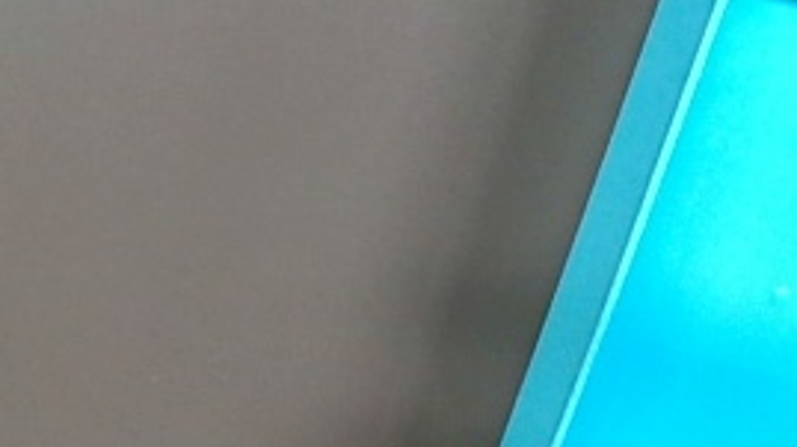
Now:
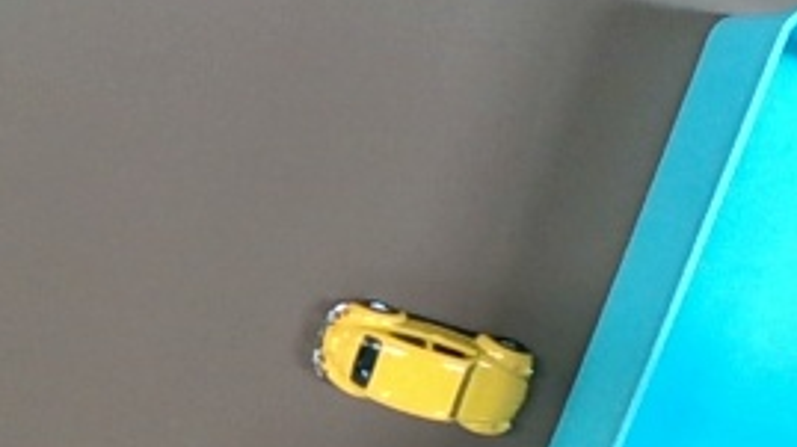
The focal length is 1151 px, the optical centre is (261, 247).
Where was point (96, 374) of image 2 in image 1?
[71, 329]
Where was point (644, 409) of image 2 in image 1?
[615, 351]
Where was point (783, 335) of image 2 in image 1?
[752, 273]
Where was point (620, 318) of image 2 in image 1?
[585, 258]
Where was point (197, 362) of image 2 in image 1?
[170, 315]
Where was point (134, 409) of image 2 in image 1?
[110, 364]
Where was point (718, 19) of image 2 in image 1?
out of view
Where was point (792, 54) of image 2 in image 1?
out of view
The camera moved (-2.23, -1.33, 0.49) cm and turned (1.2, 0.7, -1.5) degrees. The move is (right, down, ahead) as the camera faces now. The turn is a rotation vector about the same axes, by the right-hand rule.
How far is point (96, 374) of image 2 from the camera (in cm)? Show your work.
Same point in image 1: (71, 329)
Lens distortion: small
With the camera's turn undone = (71, 329) rotated by (-1.2, -0.7, 1.5) degrees = (54, 348)
Disparity in x = 54 - 96 = -42 px
Pixels from centre = 54 - 261 = -207 px
Depth = (focal length * move right - pixels from centre * move ahead) / disparity = (1151 * (-2.23) - (-207) * 0.49) / (-42) = (-2566.73 - (-101.43)) / (-42) = -2465.3 / (-42) = 58.7 cm
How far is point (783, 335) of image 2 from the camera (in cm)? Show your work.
Same point in image 1: (752, 273)
Lens distortion: small
With the camera's turn undone = (752, 273) rotated by (-1.2, -0.7, 1.5) degrees = (735, 310)
Disparity in x = 735 - 783 = -48 px
Pixels from centre = 735 - 261 = 474 px
Depth = (focal length * move right - pixels from centre * move ahead) / disparity = (1151 * (-2.23) - 474 * 0.49) / (-48) = (-2566.73 - 232.26) / (-48) = -2798.99 / (-48) = 58.3 cm
